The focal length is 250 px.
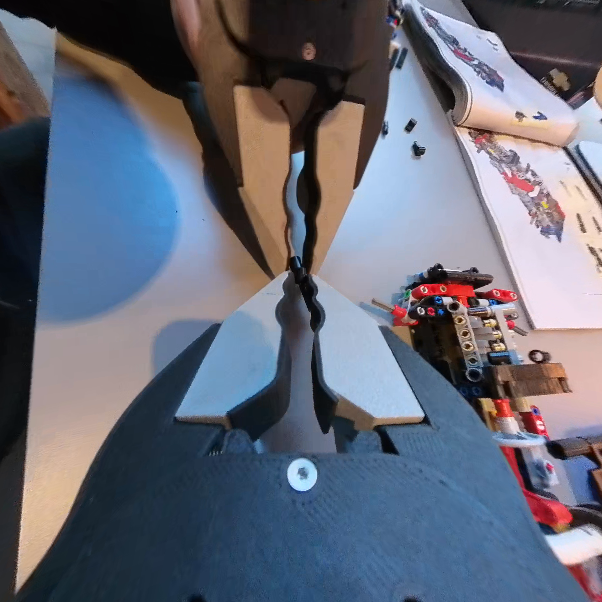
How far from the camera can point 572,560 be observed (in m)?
0.094

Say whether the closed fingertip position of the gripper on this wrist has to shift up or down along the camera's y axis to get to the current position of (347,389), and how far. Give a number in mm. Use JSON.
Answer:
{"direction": "down", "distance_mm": 39}

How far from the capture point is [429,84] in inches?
12.70

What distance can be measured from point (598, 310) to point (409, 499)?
1.119 feet

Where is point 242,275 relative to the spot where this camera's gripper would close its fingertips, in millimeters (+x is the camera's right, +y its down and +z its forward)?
(-38, -3, 14)

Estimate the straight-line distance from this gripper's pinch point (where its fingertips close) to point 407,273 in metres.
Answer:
0.101

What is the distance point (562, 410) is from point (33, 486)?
33.0 cm

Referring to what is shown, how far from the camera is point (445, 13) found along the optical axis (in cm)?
41.9

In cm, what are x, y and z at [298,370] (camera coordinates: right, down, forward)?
(-0.1, 4.3, 15.5)

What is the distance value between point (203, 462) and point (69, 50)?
11.96 inches

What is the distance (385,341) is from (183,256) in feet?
0.437

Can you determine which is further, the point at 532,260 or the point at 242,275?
the point at 532,260

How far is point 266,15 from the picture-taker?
0.102 m

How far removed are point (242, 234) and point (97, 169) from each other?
100 mm

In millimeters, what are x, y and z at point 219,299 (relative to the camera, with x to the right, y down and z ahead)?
(-50, -1, 157)

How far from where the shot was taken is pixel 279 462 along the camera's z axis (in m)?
0.052

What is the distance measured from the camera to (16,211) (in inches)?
9.31

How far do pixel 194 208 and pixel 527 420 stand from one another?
0.264 m

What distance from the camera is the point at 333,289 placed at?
0.388 feet

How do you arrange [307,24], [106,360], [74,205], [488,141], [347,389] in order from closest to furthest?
[347,389], [307,24], [106,360], [74,205], [488,141]

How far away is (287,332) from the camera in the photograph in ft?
0.527

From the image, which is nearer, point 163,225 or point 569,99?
point 163,225

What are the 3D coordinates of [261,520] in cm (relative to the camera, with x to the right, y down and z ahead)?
(-0.7, 3.8, 4.4)

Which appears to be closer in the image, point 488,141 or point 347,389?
point 347,389

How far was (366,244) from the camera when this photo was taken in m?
0.204

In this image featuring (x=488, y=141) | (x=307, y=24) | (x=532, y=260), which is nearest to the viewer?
(x=307, y=24)

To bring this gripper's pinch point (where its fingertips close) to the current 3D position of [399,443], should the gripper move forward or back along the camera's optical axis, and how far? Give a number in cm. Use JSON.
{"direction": "back", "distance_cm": 9.4}
